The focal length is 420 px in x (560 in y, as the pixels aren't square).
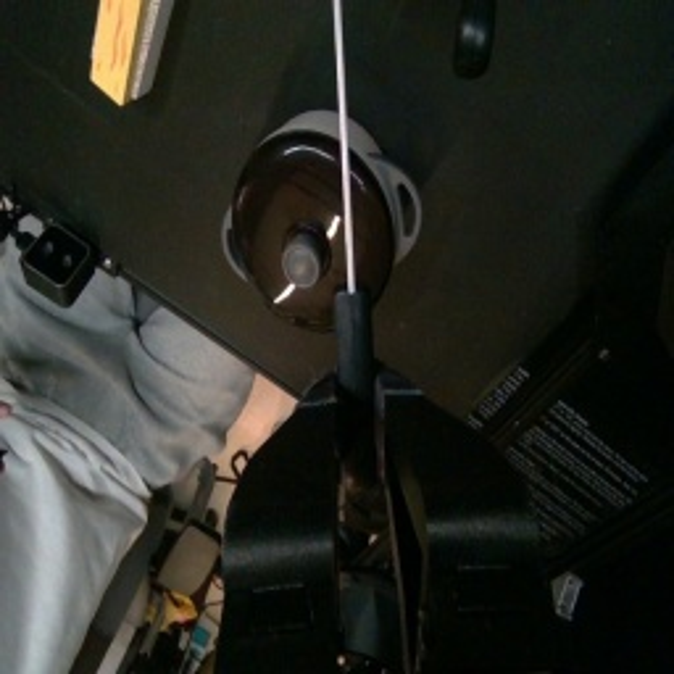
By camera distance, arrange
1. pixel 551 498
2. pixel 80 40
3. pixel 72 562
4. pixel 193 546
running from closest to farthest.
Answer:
pixel 80 40 < pixel 551 498 < pixel 72 562 < pixel 193 546

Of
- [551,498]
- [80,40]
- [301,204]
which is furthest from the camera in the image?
[551,498]

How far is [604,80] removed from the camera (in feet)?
0.84

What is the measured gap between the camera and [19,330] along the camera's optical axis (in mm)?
723

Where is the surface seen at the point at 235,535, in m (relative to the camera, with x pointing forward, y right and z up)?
(0.072, -0.018, -0.026)

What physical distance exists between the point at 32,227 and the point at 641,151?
21.33 inches

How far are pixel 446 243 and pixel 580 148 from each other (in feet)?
0.33

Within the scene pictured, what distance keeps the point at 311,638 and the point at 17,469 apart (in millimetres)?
813

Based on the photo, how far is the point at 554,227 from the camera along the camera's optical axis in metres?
0.30

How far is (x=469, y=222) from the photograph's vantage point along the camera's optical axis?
31.7 centimetres

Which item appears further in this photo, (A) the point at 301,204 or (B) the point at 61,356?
(B) the point at 61,356

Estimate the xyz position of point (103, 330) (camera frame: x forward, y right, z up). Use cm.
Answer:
(77.1, -44.2, 0.8)

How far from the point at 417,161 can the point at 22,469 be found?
739 millimetres

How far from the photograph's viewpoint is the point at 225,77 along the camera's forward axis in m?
0.31

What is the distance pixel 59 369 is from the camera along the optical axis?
75.1cm

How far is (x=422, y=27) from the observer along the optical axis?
10.45 inches

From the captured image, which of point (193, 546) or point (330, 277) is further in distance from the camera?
point (193, 546)

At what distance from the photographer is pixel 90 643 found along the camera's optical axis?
0.92 m

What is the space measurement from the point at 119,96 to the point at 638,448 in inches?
19.17

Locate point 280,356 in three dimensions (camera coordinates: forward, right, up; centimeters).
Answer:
(43.4, -6.2, -1.6)

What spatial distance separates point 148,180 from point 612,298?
15.31 inches

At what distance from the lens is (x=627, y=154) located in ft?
0.89
